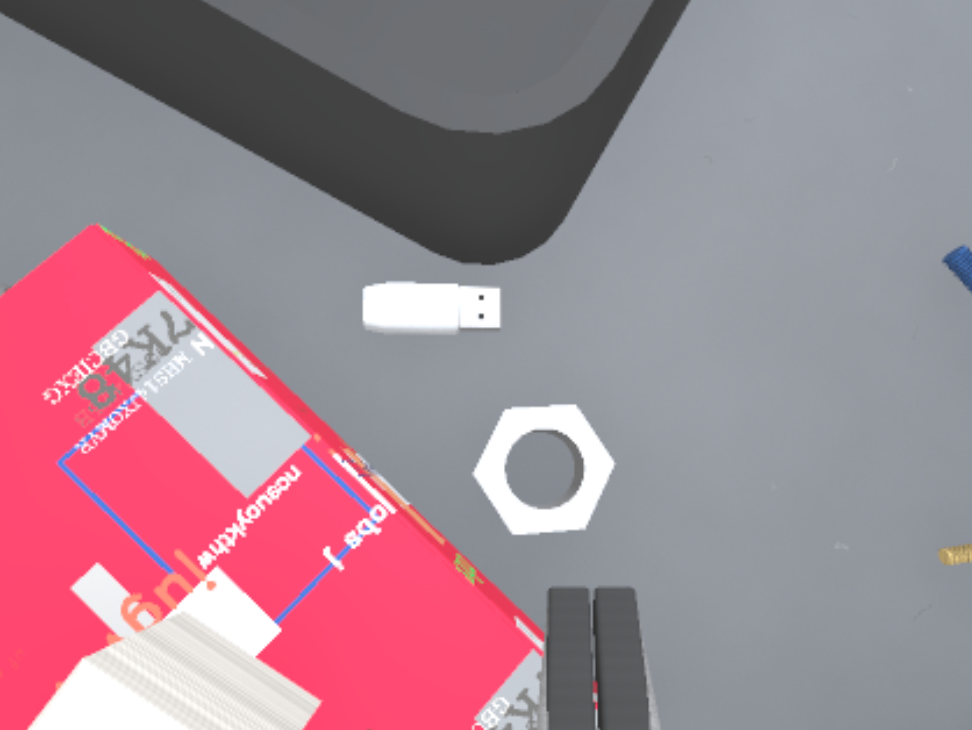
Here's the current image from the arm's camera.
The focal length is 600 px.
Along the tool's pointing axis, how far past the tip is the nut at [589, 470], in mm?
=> 41 mm
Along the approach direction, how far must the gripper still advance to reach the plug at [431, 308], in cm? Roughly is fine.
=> 7 cm
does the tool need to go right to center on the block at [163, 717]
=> no
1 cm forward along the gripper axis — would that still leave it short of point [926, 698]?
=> yes
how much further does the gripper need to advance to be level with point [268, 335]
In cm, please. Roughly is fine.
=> 7 cm
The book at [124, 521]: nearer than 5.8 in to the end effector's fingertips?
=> yes
